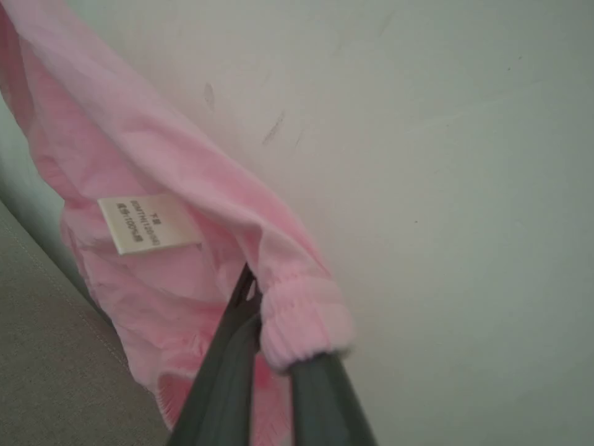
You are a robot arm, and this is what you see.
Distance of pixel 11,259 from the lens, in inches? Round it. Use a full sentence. The distance between the lens and pixel 11,259 is 13in.
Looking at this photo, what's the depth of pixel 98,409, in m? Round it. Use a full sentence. The camera sees pixel 98,409 at a depth of 0.26m.
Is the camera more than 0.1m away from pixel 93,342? Yes.
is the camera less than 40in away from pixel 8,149 Yes.
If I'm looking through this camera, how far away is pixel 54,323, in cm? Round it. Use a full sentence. In camera coordinates, pixel 54,323 has a depth of 30cm.
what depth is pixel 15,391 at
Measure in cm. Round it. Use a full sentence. Seen from the camera, pixel 15,391 lies at a depth of 24cm.
